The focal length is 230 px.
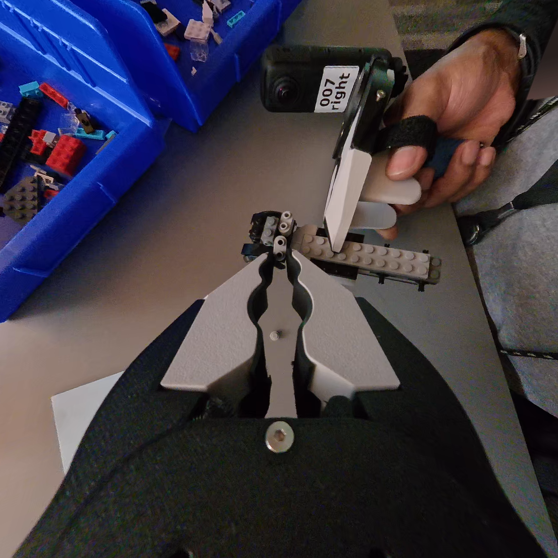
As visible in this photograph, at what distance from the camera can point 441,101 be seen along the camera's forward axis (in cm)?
15.7

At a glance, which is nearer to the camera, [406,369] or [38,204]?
[406,369]

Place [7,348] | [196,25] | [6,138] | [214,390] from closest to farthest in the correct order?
[214,390], [7,348], [6,138], [196,25]

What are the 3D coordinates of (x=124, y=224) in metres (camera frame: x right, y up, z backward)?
(-0.142, 0.050, -0.215)

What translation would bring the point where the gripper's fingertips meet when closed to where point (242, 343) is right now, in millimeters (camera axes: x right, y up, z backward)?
(-12, -37, 76)

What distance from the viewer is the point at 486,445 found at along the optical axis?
0.21 meters

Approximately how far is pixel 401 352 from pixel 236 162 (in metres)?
0.23

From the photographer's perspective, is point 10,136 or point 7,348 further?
point 10,136

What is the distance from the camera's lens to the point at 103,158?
6.69 inches

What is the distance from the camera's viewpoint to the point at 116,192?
18.5 centimetres

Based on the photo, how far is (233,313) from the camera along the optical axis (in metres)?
0.09

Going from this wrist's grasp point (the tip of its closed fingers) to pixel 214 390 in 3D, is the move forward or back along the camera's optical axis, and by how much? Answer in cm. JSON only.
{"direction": "back", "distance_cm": 8.9}

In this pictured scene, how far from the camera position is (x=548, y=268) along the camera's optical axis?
0.19 meters

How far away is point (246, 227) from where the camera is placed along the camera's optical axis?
0.23m

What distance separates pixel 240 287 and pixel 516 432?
0.29m

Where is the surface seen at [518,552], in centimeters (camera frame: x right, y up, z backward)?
(4.0, -4.6, -3.9)

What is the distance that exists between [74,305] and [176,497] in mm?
220

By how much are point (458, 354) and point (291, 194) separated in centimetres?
22.1

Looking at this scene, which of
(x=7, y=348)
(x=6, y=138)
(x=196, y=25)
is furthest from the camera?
(x=196, y=25)

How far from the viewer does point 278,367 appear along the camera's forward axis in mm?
203

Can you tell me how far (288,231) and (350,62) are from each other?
159 mm

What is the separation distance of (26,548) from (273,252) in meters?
0.13

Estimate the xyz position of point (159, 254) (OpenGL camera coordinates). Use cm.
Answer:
(-10.8, 2.2, -21.3)

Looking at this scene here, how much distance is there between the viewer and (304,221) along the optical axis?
9.15 inches

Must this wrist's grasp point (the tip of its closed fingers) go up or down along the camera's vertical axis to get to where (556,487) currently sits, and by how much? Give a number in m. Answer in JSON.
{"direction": "down", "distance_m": 0.202}

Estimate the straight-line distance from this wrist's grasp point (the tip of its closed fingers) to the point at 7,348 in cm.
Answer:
23.1

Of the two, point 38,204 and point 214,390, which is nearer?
point 214,390
